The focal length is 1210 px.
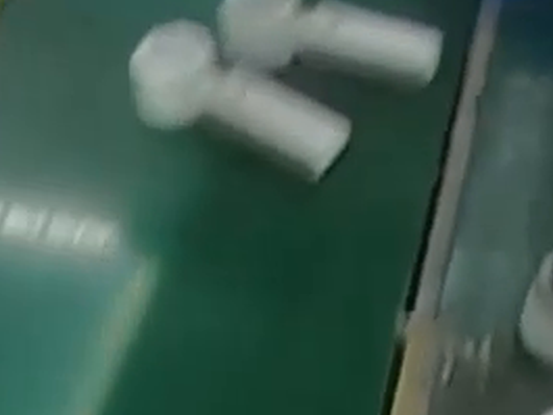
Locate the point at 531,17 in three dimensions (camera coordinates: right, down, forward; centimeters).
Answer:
(20.5, -15.3, 97.1)

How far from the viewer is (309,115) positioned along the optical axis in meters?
0.871

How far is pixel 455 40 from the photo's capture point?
0.936 m

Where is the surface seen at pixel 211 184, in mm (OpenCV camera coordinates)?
(-49, -17, 929)

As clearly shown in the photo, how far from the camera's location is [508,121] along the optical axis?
3.113 feet

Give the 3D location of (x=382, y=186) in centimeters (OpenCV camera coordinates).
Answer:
(8.1, -1.6, 92.4)

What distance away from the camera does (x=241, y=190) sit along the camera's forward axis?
927 mm

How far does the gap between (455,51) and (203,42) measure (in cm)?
19.5

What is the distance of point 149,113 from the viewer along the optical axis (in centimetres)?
90.1

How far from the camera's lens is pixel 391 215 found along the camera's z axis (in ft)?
3.064

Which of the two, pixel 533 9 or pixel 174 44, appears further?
pixel 533 9

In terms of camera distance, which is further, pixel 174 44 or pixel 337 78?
pixel 337 78

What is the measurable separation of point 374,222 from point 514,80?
17.1 centimetres

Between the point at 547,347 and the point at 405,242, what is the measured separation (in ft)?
0.830

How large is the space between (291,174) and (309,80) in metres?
0.095

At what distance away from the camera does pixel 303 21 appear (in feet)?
3.071

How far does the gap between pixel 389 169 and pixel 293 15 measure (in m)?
0.139

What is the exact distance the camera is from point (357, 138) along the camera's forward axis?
0.912 metres

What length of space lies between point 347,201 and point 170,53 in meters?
0.175

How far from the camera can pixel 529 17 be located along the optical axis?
3.186ft
